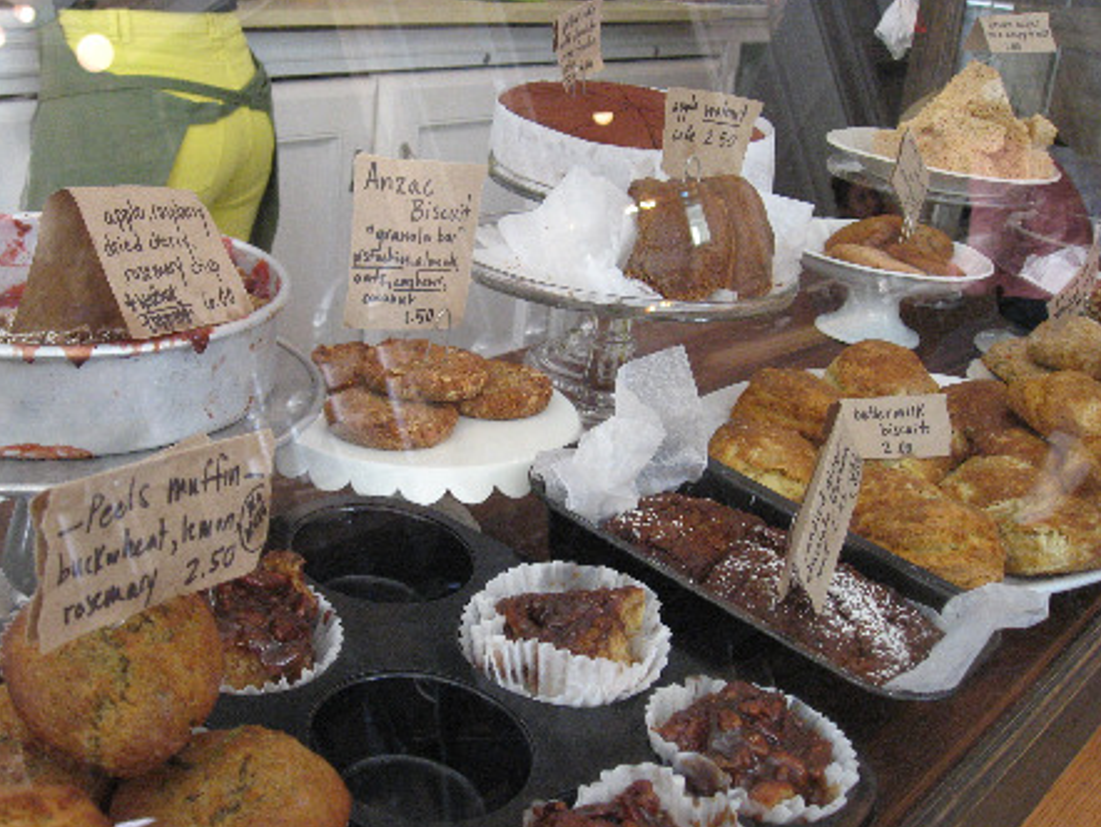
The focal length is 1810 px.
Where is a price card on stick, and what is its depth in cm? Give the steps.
Location: (148, 534)
Opposite edges: (31, 604), (272, 464)
Apparent size = √((272 − 31)² + (604 − 464)²) = 279 px
Actual size ≈ 10.3 cm
Depth = focal length × actual size / apparent size = 1810 × 10.3 / 279 = 66.8 cm
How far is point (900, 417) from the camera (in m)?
1.013
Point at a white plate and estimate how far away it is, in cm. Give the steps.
Location: (935, 175)
Opposite edges: (828, 143), (1057, 180)
Apparent size = √((1057 − 828)² + (180 − 143)²) = 232 px
Actual size ≈ 18.9 cm
Depth = focal length × actual size / apparent size = 1810 × 18.9 / 232 = 147.5 cm
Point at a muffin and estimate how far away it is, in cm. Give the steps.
Location: (120, 686)
Opposite edges: (13, 703), (222, 666)
Apparent size = √((222 − 13)² + (703 − 666)²) = 212 px
Actual size ≈ 7.9 cm
Depth = focal length × actual size / apparent size = 1810 × 7.9 / 212 = 67.4 cm
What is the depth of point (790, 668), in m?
0.922
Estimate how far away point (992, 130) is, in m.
1.439
